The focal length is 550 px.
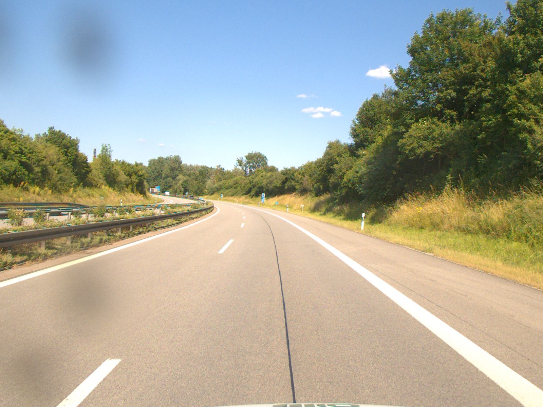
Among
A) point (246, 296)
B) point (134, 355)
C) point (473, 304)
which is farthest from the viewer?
point (246, 296)

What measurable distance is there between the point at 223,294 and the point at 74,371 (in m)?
4.24

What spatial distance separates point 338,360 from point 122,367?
209 cm

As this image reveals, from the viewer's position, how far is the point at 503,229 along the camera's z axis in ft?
69.3

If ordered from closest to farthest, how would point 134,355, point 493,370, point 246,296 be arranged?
point 493,370
point 134,355
point 246,296

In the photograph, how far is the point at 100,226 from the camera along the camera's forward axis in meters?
19.5

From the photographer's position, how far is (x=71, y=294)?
9.32 metres

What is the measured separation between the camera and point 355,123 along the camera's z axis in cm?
6373

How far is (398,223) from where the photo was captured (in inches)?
1457

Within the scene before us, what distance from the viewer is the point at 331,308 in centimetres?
798

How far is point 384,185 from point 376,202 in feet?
13.1

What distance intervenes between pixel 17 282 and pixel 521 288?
9.46 meters

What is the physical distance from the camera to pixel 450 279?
36.0 ft

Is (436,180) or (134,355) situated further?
(436,180)

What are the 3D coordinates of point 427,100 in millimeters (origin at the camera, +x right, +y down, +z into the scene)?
(11180, -7034, 38988)

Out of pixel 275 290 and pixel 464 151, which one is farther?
pixel 464 151

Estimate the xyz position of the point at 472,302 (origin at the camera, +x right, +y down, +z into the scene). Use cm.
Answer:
(313, 146, 843)

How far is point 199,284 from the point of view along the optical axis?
34.0 feet

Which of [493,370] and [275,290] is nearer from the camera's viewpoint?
[493,370]

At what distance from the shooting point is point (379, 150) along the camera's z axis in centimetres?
5047

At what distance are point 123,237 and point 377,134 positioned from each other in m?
43.5

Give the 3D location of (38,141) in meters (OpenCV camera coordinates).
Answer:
(-29.93, -7.64, 71.24)

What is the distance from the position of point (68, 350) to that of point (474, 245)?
18.1 meters
